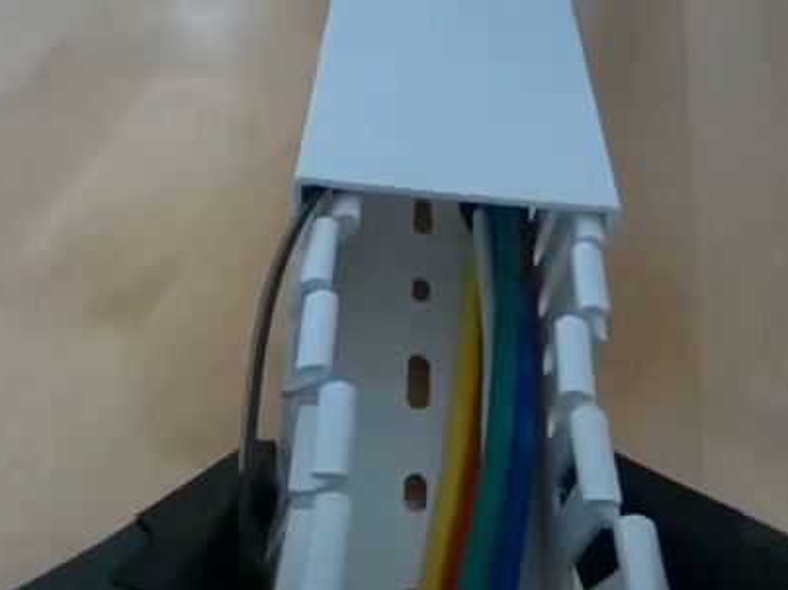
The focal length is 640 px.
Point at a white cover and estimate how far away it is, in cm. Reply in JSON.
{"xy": [452, 98], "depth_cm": 12.0}
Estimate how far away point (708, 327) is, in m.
0.163
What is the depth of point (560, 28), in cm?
13.7
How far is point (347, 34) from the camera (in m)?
0.129
